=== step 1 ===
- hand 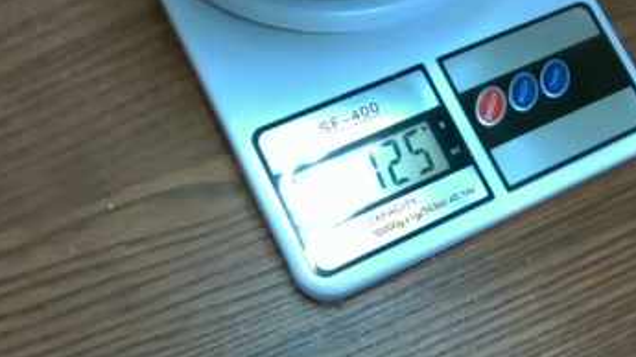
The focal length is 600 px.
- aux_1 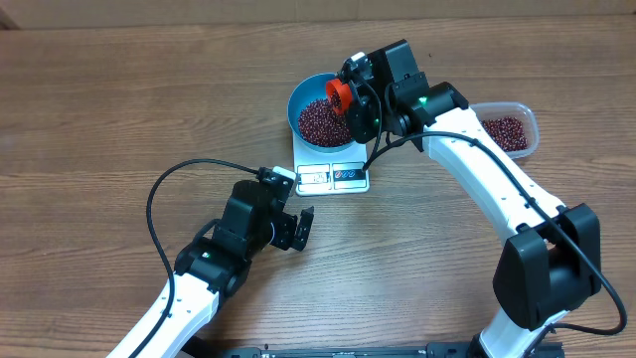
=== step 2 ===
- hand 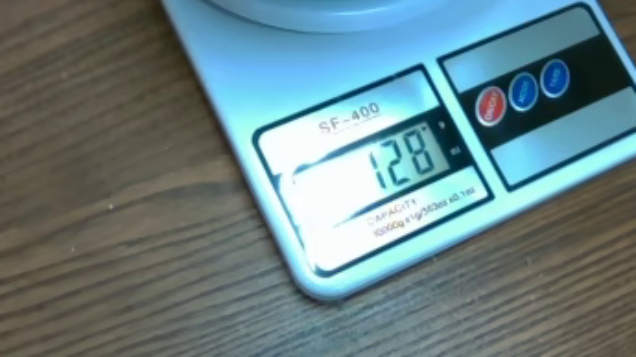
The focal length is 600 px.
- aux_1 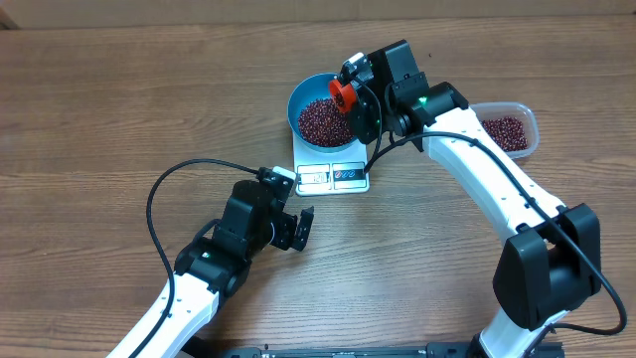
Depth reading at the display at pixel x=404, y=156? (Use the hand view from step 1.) 208mm.
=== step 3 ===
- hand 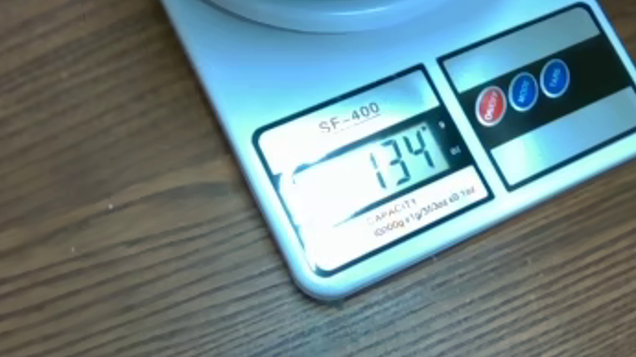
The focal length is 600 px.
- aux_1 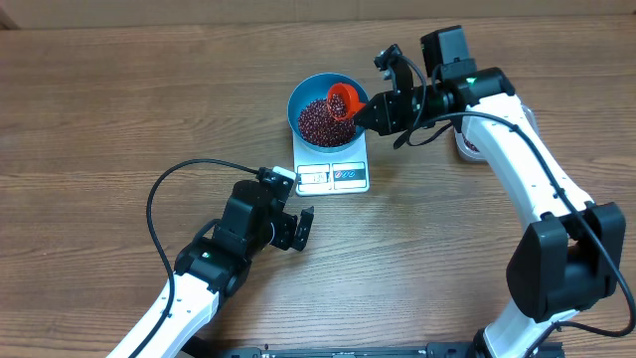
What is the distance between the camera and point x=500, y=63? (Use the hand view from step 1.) 221mm.
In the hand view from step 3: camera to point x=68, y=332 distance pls 202mm.
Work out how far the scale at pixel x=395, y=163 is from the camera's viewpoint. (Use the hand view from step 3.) 207mm.
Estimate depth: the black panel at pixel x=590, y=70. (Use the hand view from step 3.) 222mm.
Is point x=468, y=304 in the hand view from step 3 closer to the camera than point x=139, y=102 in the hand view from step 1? Yes.
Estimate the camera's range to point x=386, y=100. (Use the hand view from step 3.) 214mm.
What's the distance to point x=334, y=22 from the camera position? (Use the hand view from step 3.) 218mm.
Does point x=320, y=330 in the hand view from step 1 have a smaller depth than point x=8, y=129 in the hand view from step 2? Yes.
